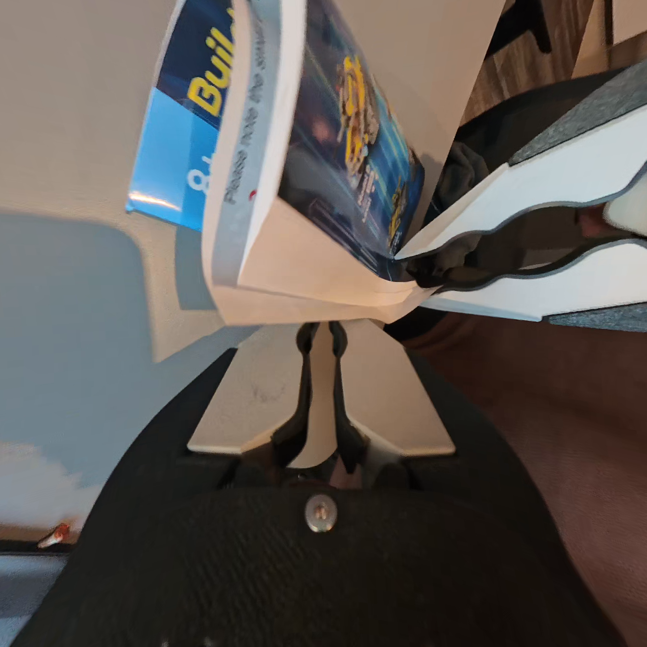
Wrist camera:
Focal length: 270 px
What distance separates the point at (548, 280) from the camera in m? Just the number.
0.118
Can you tell how far the point at (7, 267) is from the camera in m? Just the number.
0.082
Find the real distance, not the image one, between the point at (7, 267) and the point at (573, 363). I need it in m. Just the number.
0.309
The point at (573, 363) or the point at (207, 23), farther from camera?
point at (573, 363)
